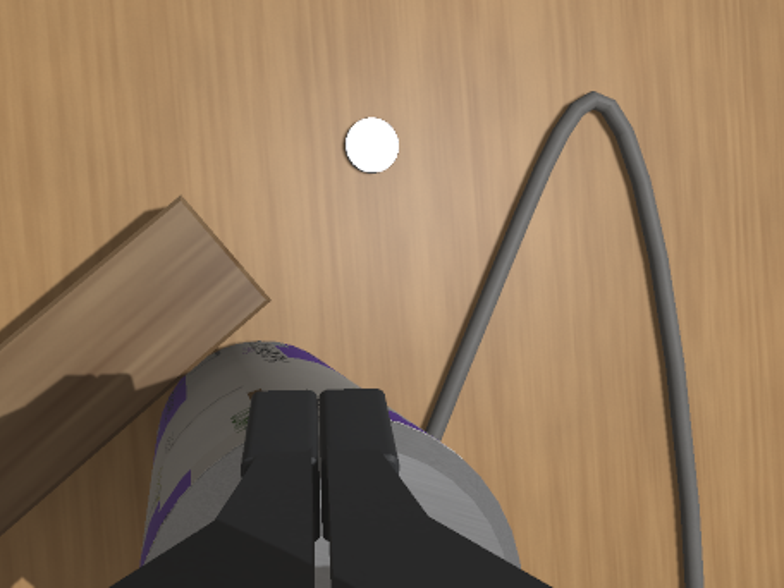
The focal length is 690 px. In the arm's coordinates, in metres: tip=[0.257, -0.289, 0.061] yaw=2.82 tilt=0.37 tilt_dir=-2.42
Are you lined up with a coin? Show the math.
Coin: at (372, 145)
Spot straight below the gripper: (241, 336)
Offset right in the image ~ 0.046 m
Offset up in the image ~ 0.063 m
Image right, in the arm's axes = (cos(yaw), sin(yaw)) = (cos(2.82), sin(2.82)) = (-0.949, 0.316)
Image up, in the arm's axes = (-sin(yaw), cos(yaw)) = (-0.316, -0.949)
Move = offset right * image right + offset up * image up = 0.046 * (-0.949, 0.316) + 0.063 * (-0.316, -0.949) = (-0.064, -0.045) m
Goal = tip + move = (0.257, -0.289) + (-0.064, -0.045) = (0.193, -0.334) m
Distance to move = sqrt((-0.064)**2 + (-0.045)**2) = 0.078 m
Lined up (within 0.02 m)? 0.078 >= 0.02, so no
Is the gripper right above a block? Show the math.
Block: at (78, 373)
Spot straight below the gripper: (241, 336)
Offset right in the image ~ -0.048 m
Offset up in the image ~ -0.005 m
Image right, in the arm's axes = (cos(yaw), sin(yaw)) = (cos(2.82), sin(2.82)) = (-0.949, 0.316)
Image up, in the arm's axes = (-sin(yaw), cos(yaw)) = (-0.316, -0.949)
Move = offset right * image right + offset up * image up = -0.048 * (-0.949, 0.316) + (-0.005) * (-0.316, -0.949) = (0.047, -0.010) m
Goal = tip + move = (0.257, -0.289) + (0.047, -0.010) = (0.304, -0.299) m
Distance to move = sqrt(0.047**2 + (-0.010)**2) = 0.048 m
Lined up (within 0.02 m)? 0.048 >= 0.02, so no
